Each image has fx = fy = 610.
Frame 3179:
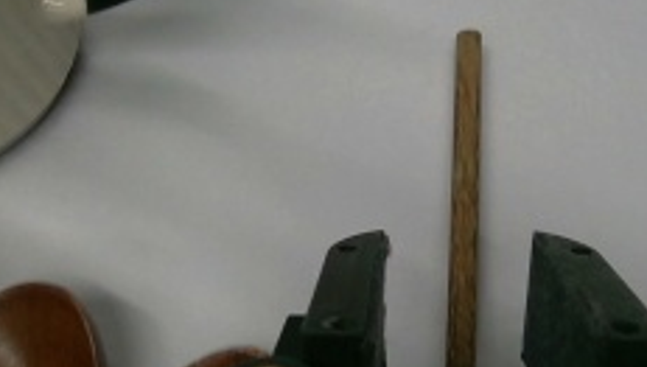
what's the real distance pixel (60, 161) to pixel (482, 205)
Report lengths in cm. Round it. 11 cm.
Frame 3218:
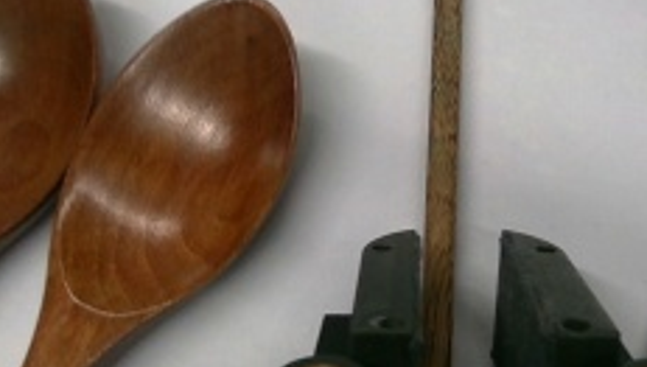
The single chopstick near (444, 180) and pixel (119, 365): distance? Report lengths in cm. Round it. 7 cm.
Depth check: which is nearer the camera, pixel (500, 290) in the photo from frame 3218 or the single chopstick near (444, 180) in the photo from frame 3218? Pixel (500, 290) in the photo from frame 3218.
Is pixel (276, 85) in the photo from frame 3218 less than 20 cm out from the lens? Yes.
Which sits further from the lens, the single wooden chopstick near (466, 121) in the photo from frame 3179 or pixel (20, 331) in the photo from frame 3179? The single wooden chopstick near (466, 121) in the photo from frame 3179.
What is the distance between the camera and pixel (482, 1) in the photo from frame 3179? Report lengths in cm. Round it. 18 cm.
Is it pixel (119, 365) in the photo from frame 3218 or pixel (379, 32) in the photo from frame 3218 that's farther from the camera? Pixel (379, 32) in the photo from frame 3218.
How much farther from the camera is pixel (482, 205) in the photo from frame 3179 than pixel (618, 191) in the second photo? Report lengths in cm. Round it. 3 cm.
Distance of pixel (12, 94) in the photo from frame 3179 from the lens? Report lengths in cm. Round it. 16 cm.
